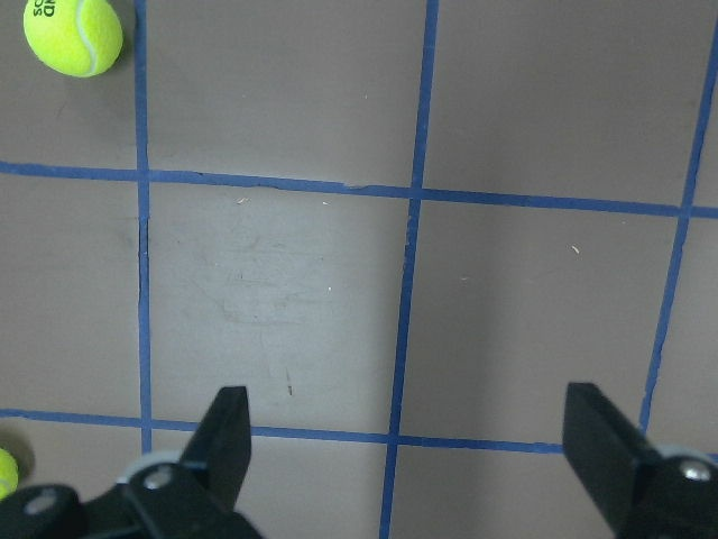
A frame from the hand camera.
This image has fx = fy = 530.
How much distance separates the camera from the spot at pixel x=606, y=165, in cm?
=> Estimated at 45.7 cm.
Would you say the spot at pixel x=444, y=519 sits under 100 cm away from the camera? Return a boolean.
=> true
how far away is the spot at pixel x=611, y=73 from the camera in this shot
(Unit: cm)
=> It's 44.1 cm away.
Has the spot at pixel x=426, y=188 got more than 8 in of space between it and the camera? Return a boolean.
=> true
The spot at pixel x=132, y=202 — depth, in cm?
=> Maybe 46.4 cm.
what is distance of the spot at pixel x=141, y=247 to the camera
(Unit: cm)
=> The spot at pixel x=141, y=247 sits about 47.2 cm away.
